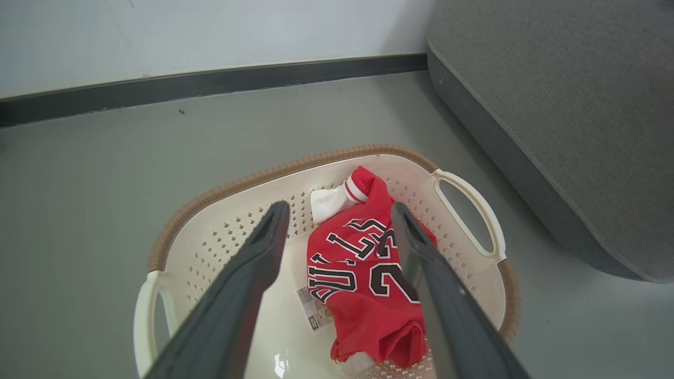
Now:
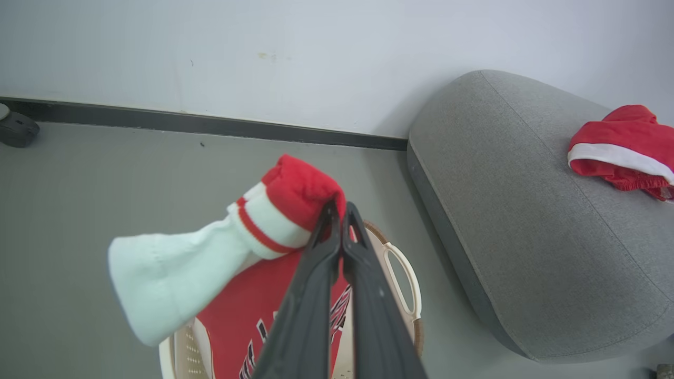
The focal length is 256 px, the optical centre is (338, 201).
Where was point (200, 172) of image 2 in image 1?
[185, 143]
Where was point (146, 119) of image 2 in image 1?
[109, 97]
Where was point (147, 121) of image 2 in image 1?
[111, 100]
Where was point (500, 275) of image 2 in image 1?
[594, 183]
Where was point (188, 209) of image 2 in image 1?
[181, 189]
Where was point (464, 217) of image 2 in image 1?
[526, 120]
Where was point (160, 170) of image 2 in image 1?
[138, 152]
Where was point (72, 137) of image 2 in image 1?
[33, 138]
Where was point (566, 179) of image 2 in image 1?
out of view
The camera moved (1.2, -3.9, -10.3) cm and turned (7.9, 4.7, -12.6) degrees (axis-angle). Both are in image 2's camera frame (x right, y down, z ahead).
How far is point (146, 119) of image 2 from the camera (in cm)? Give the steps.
Match in image 1: (109, 97)
Lens distortion: too large to triangulate
Depth ~ 52.2 cm
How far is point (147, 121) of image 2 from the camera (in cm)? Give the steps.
Match in image 1: (111, 100)
Lens distortion: too large to triangulate
Depth ~ 52.4 cm
